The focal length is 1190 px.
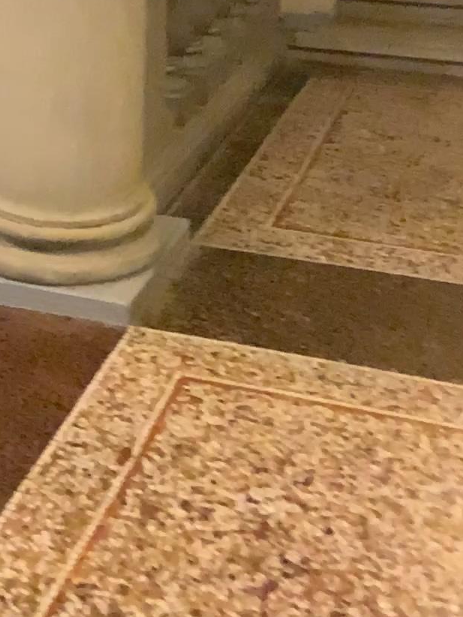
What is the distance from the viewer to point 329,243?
3361 millimetres

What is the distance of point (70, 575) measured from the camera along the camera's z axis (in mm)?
2102

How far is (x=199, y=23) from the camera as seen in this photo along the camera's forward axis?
3859 mm

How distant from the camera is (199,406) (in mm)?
2589

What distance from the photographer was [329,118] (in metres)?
4.35

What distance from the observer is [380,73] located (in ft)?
16.0

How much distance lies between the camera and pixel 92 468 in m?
2.38

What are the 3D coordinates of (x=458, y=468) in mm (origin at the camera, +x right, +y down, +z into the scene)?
(446, 310, 2437)

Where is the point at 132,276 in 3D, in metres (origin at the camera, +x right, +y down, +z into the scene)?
(-0.24, -0.08, 2.93)

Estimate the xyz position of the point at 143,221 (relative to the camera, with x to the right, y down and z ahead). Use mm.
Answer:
(-218, -217, 2958)

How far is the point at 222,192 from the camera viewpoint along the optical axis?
3.65 meters

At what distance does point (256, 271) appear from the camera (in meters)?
3.18
